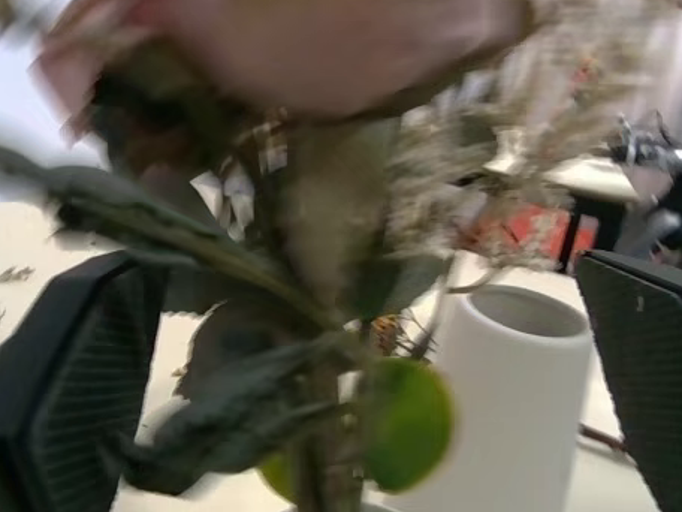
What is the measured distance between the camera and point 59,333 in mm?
68

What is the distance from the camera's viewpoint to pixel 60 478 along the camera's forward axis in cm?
6.3

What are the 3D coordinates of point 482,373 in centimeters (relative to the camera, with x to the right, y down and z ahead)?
(5.6, 4.7, 24.1)

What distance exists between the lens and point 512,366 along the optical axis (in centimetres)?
23.6

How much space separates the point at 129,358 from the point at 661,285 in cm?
7.3

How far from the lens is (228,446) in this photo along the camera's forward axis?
0.07m

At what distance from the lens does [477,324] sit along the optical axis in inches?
9.65

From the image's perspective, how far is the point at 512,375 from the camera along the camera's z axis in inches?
9.30

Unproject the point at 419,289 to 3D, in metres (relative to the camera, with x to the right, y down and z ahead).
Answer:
(0.012, 0.005, 0.091)

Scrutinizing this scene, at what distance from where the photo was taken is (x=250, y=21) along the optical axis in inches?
2.78

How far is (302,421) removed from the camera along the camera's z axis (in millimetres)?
77

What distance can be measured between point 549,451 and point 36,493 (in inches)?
8.38

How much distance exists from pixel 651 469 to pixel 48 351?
7.7cm

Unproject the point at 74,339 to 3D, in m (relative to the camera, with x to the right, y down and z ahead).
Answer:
(-0.030, 0.009, 0.068)

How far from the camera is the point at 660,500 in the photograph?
78 mm
